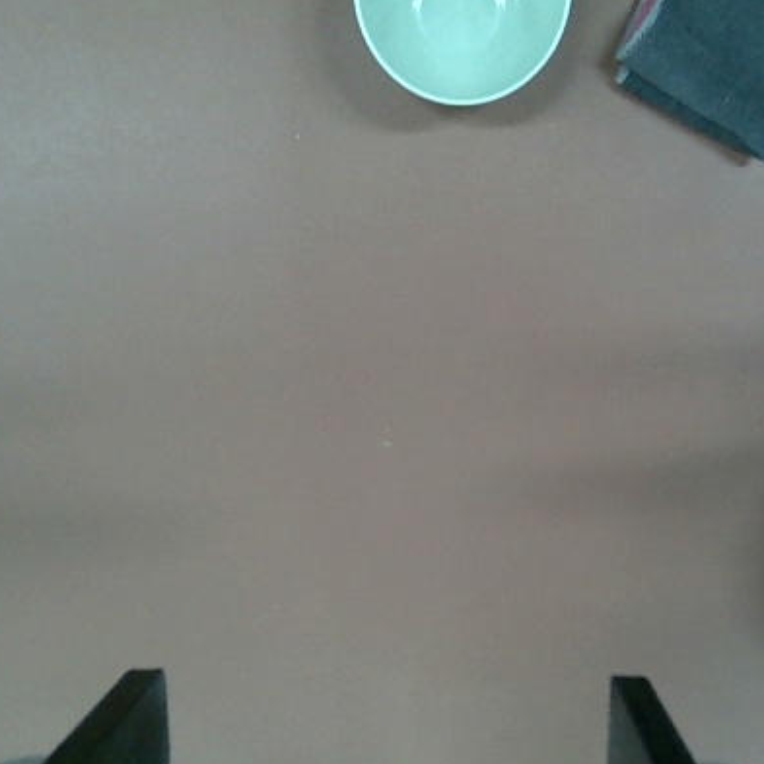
* **forward reach from the gripper tips to the blue bowl at pixel column 463, row 26:** 32.6 centimeters
* **gripper-frame in-plane fingertip move to the blue bowl at pixel column 463, row 26:** right by 2.6 centimeters, up by 26.4 centimeters
